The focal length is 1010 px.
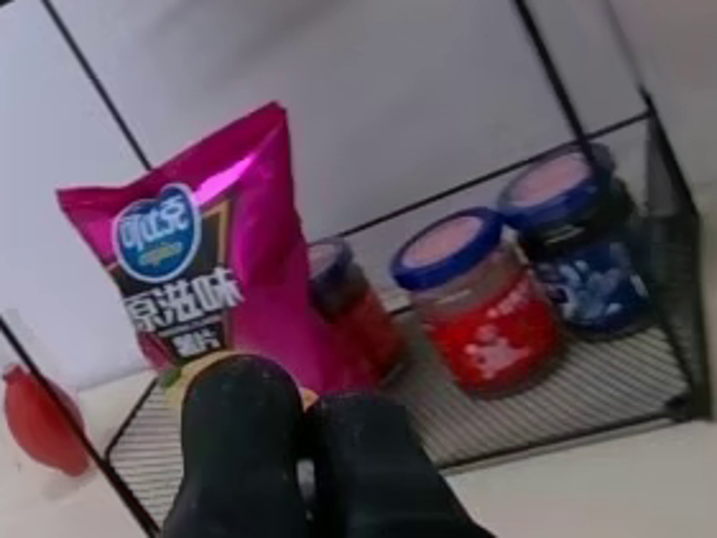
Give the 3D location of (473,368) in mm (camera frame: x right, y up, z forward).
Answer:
(55, -50, 507)

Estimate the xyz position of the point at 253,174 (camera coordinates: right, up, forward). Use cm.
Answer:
(-5.0, 4.3, 47.8)

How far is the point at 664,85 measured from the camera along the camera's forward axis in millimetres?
556

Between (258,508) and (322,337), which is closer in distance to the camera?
(258,508)

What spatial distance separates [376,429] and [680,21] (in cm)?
49.3

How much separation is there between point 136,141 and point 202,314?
0.229 metres

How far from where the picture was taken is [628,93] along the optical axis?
1.851ft

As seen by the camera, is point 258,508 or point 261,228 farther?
point 261,228

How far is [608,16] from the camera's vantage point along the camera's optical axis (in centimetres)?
55.1

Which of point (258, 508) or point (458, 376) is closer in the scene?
point (258, 508)

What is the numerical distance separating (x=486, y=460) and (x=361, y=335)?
11.9 cm

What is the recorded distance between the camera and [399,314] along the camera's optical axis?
0.626 m

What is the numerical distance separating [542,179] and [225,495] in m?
0.447

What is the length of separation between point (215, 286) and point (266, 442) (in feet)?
1.318

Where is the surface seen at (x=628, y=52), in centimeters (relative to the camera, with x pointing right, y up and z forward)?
(13.4, 10.8, 55.3)

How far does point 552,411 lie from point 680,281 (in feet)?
0.300

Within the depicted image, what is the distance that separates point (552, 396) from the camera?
49.6 cm

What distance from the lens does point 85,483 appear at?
66.7cm

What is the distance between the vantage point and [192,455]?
0.083m

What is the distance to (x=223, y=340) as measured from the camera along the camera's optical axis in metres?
0.489

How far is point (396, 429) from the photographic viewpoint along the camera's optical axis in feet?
0.295
